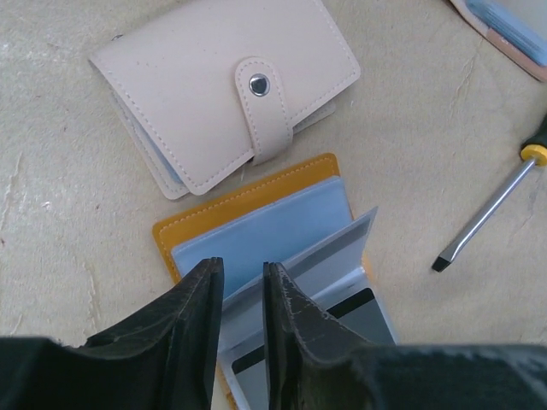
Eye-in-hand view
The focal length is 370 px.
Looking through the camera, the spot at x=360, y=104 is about 212 mm away.
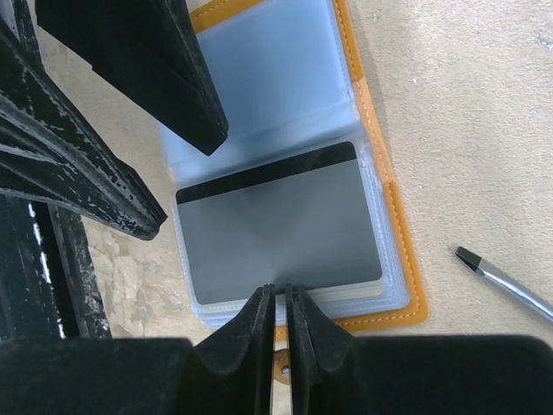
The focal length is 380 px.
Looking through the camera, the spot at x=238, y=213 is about 163 mm away.
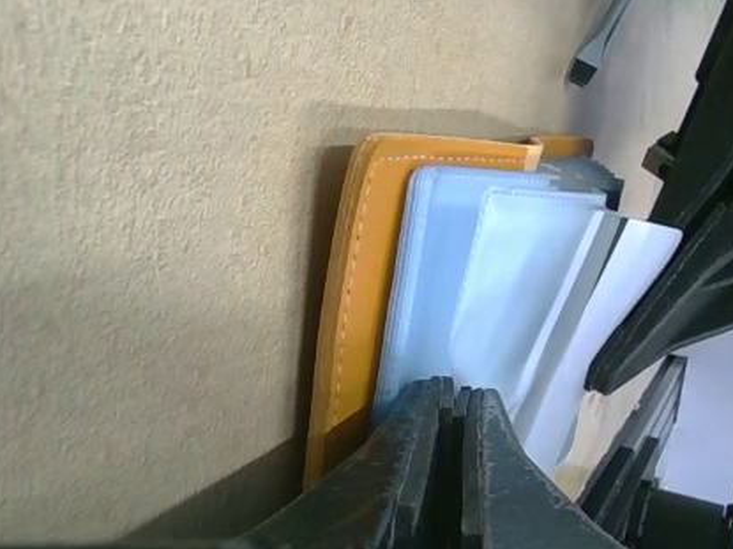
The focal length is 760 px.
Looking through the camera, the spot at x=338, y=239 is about 120 mm away.
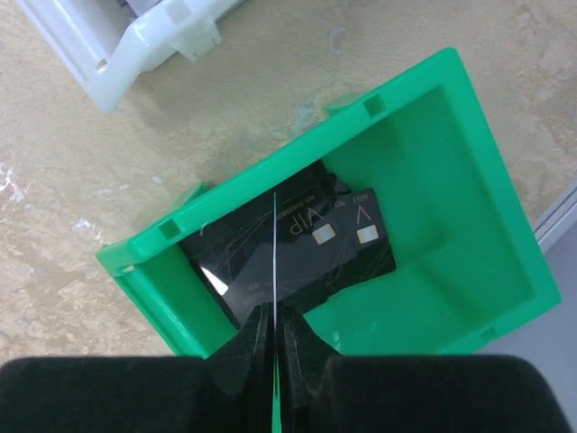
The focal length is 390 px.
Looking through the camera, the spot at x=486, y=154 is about 151 mm away.
